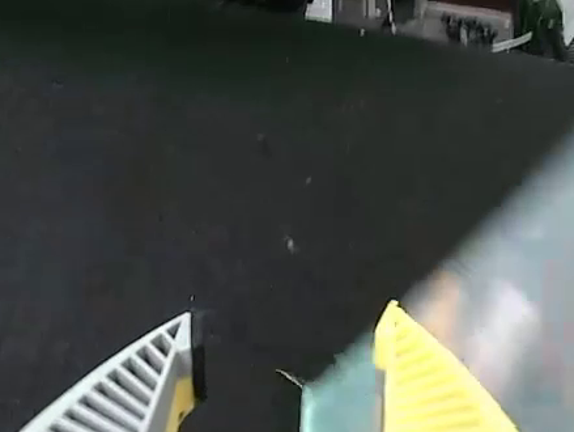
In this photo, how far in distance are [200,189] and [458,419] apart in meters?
0.231

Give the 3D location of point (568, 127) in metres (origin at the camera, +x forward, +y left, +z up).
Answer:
(0.389, -0.174, 0.055)

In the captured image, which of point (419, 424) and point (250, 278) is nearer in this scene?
point (419, 424)

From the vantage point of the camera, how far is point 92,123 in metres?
0.322

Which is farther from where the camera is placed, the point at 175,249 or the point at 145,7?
the point at 145,7

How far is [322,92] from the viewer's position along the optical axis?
36.8 cm

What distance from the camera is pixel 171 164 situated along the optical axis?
1.039ft

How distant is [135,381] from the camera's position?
0.109 m

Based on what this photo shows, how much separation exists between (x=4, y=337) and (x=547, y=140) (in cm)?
32.4

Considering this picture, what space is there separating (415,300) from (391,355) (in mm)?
188

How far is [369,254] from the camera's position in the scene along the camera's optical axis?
1.010ft

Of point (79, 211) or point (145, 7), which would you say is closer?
point (79, 211)

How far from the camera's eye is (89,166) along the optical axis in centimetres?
30.6

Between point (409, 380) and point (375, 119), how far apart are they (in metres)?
0.272

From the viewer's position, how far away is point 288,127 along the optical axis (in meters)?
0.347

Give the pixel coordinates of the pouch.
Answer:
(564, 253)

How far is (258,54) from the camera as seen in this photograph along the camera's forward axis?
37.8cm

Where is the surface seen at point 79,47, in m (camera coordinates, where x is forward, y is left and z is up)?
(0.354, 0.126, 0.102)
